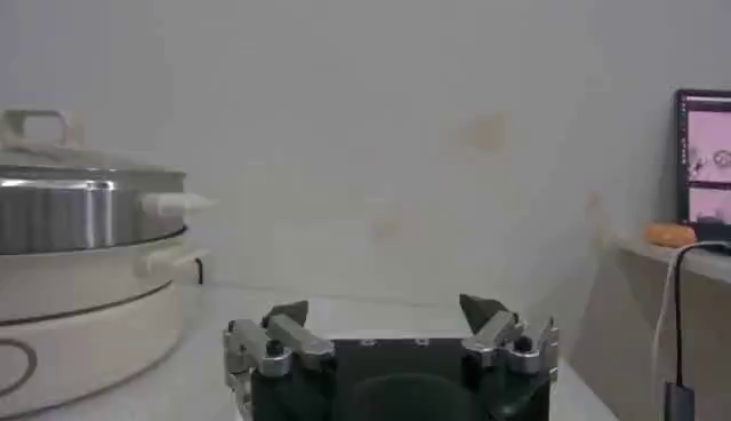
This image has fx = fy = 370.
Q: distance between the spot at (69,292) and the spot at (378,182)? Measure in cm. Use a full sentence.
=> The real-world distance between the spot at (69,292) and the spot at (378,182) is approximately 46.9 centimetres.
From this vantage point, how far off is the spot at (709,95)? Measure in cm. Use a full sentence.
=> The spot at (709,95) appears at a camera distance of 60.9 centimetres.
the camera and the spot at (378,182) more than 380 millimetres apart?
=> yes
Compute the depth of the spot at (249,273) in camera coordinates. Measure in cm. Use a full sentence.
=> Along the camera's viewing axis, the spot at (249,273) is 72.8 centimetres out.
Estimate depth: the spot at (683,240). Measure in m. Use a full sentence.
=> The spot at (683,240) is at a depth of 0.521 metres.
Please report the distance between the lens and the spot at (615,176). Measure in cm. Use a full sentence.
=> The depth of the spot at (615,176) is 63.6 centimetres.
